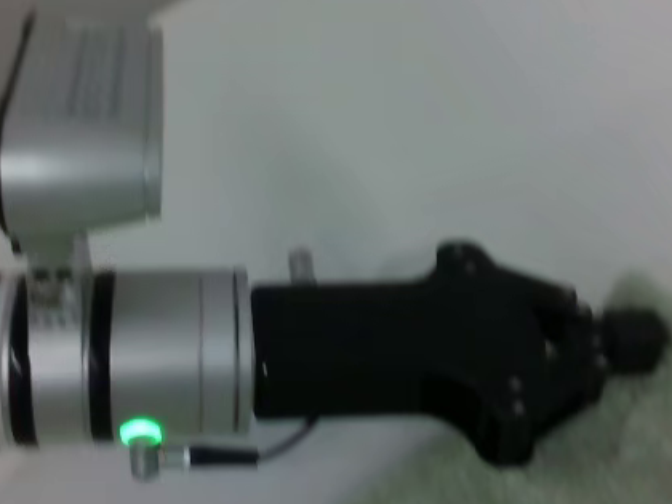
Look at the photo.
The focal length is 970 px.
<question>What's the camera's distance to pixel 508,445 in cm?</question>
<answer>Around 30.4 centimetres.</answer>
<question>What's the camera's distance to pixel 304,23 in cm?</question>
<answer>Around 57.0 centimetres.</answer>
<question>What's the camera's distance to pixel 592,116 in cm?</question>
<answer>Around 43.8 centimetres.</answer>
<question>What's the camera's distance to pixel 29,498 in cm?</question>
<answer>Around 40.7 centimetres.</answer>
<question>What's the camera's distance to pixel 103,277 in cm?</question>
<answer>Around 29.9 centimetres.</answer>
